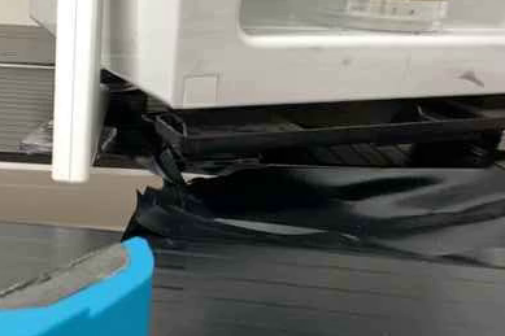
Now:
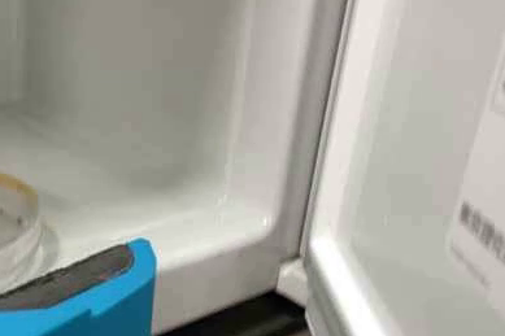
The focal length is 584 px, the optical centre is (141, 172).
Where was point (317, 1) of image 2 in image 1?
out of view
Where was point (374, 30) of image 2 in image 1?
out of view
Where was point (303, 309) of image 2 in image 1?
out of view
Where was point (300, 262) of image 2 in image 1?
out of view
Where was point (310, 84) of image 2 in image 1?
out of view
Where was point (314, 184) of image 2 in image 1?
out of view
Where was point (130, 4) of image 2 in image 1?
out of view
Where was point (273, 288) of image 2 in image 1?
out of view
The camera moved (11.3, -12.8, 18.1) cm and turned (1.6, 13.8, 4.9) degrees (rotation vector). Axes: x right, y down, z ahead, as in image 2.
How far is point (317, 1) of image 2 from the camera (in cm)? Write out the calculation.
Same point in image 1: out of view, so can't triangulate
Depth by eye ≈ 23.2 cm
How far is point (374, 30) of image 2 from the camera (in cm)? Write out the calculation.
Same point in image 1: out of view, so can't triangulate
Depth by eye ≈ 21.0 cm
